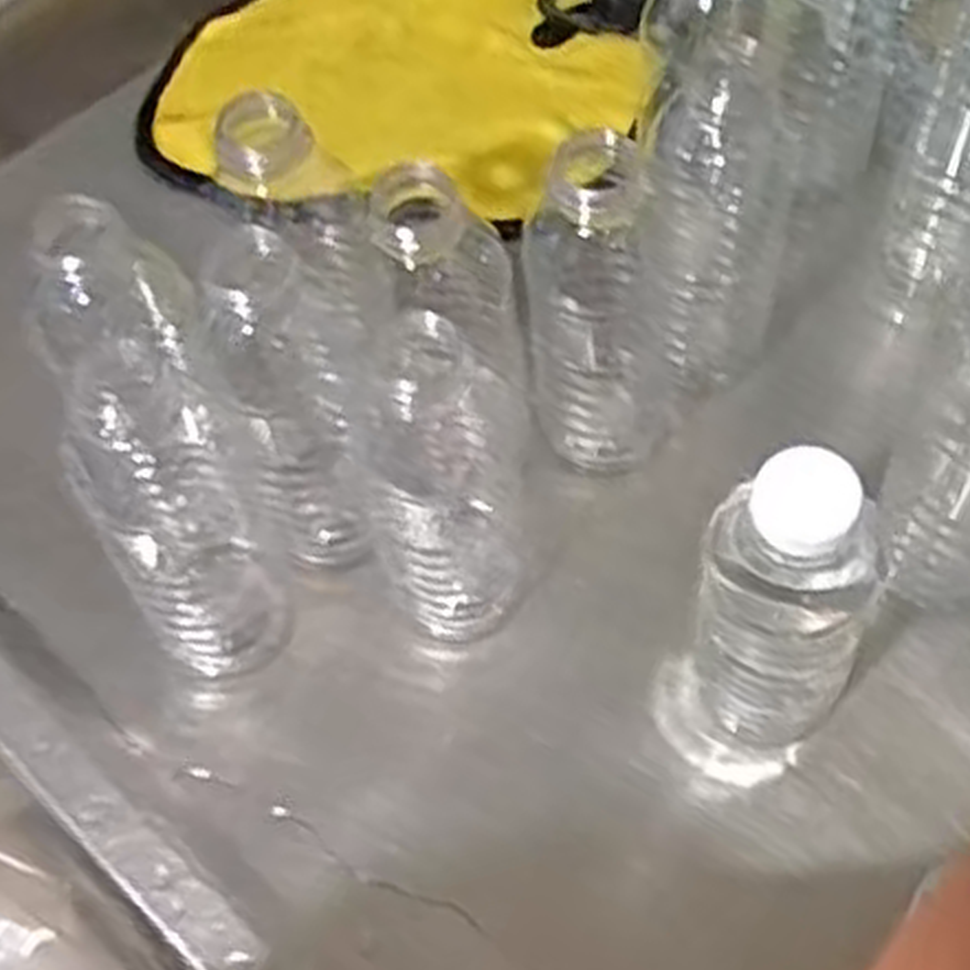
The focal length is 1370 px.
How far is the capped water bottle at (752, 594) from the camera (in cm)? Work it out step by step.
Edges: (833, 450), (721, 782)
Real size: about 12.0 cm
Apparent size = sqrt((833 - 721)^2 + (782 - 450)^2) = 350 px
Distance from the camera = focal length * real size / apparent size = 1370 * 12.0 / 350 = 47.0 cm
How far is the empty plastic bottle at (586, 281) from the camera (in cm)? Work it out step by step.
Edges: (575, 133), (612, 474)
Real size: about 13.1 cm
Apparent size = sqrt((612 - 575)^2 + (474 - 133)^2) = 343 px
Distance from the camera = focal length * real size / apparent size = 1370 * 13.1 / 343 = 52.3 cm
